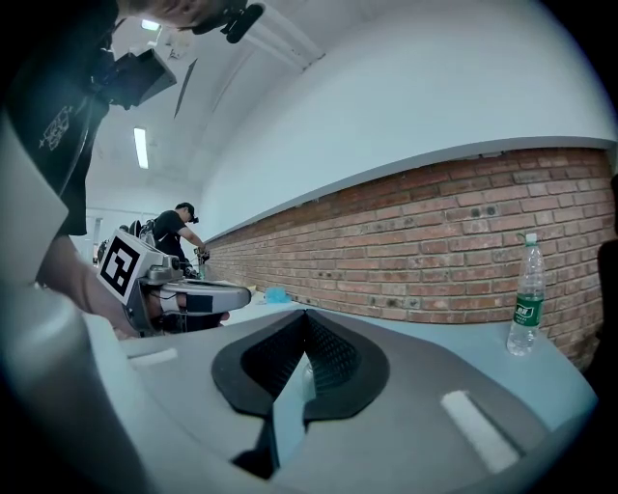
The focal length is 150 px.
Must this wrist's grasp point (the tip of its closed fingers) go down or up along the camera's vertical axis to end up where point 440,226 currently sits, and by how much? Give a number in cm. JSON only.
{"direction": "up", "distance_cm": 12.5}

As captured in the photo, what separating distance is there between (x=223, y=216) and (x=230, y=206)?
0.809 feet

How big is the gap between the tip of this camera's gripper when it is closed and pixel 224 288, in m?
0.107

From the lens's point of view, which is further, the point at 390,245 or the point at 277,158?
the point at 277,158

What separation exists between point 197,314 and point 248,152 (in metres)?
1.630

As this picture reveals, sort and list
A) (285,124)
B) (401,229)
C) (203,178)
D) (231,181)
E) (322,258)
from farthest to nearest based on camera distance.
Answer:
(203,178), (231,181), (285,124), (322,258), (401,229)

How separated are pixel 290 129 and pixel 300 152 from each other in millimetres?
291

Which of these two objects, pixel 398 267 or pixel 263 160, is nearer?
pixel 398 267

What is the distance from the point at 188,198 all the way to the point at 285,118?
11.611ft

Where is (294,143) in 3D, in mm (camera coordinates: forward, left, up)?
(820, 93, 651)

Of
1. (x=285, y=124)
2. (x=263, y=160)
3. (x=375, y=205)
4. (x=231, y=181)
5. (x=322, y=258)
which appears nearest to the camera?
(x=375, y=205)

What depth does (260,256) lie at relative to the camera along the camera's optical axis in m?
1.263

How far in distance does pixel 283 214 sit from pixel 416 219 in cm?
84.7

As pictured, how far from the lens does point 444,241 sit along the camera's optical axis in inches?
17.27

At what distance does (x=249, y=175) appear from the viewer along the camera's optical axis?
121.6 centimetres

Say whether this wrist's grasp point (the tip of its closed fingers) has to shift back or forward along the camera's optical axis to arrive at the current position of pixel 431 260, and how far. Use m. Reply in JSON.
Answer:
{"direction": "forward", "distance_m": 0.365}

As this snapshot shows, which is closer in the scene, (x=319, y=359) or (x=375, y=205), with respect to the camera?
(x=319, y=359)

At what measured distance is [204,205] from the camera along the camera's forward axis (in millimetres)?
2694

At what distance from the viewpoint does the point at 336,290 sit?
0.747 m

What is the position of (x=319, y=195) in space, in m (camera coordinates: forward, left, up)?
(0.771, -0.052, 0.270)

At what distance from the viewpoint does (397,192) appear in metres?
0.563

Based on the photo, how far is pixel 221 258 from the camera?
2.043 metres

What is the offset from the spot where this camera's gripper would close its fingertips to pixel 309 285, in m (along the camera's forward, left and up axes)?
(0.767, -0.006, -0.195)

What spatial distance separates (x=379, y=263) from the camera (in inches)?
24.04

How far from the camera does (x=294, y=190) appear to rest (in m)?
0.804

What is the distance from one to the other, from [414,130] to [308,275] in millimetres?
885

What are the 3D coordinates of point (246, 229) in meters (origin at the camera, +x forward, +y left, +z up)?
(1.462, 0.663, 0.164)
